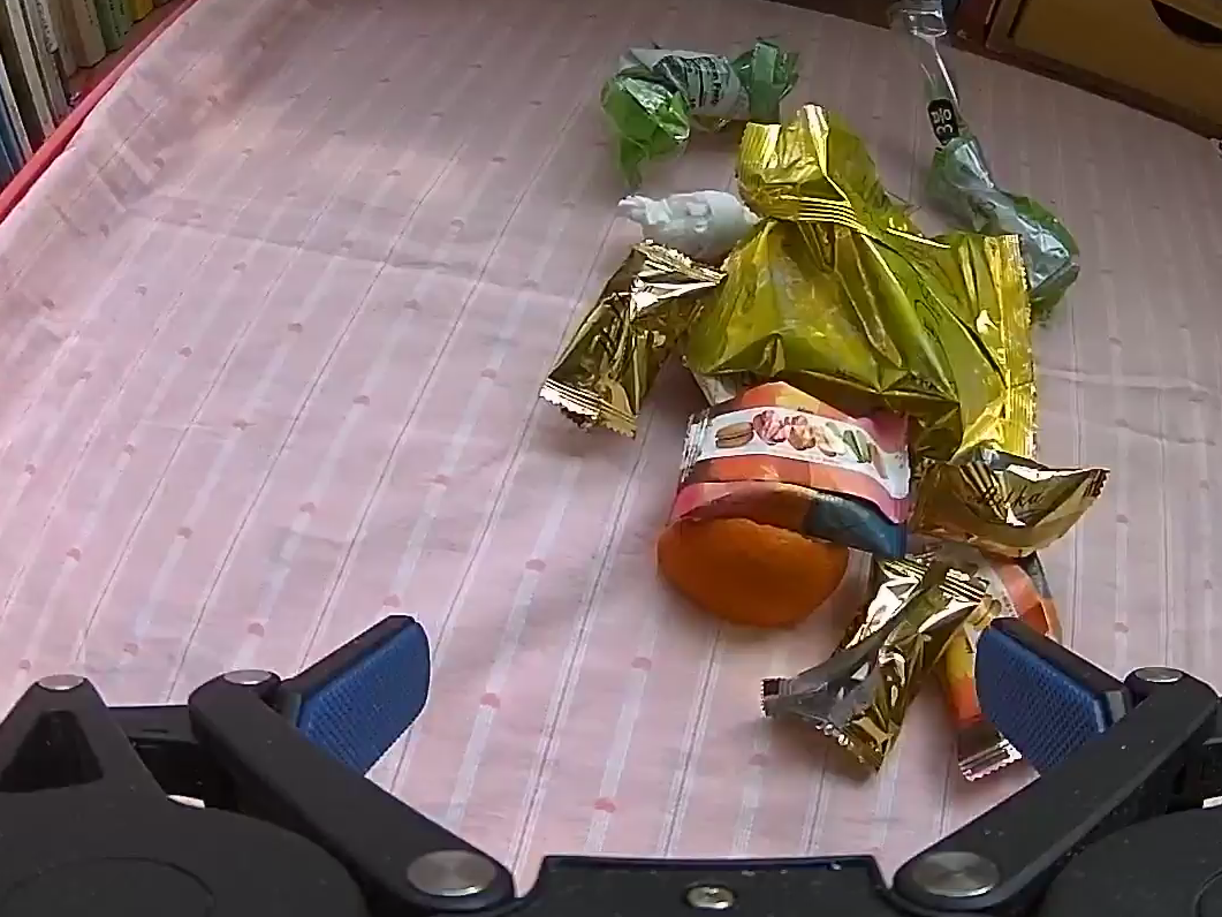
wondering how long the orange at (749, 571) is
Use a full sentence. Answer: Measured end to end, the orange at (749, 571) is approximately 6.0 cm.
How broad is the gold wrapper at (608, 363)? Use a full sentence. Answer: Measured across, the gold wrapper at (608, 363) comes to 3.4 cm.
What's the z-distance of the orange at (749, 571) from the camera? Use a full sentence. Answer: Measured from the camera, the orange at (749, 571) is 27.5 cm away.
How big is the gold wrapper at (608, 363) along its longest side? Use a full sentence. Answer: The maximum extent of the gold wrapper at (608, 363) is roughly 7.5 cm.
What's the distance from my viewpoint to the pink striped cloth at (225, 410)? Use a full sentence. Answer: From the look of it, the pink striped cloth at (225, 410) is 30.6 cm from the camera.
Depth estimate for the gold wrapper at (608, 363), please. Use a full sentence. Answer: Measured from the camera, the gold wrapper at (608, 363) is 31.2 cm away.
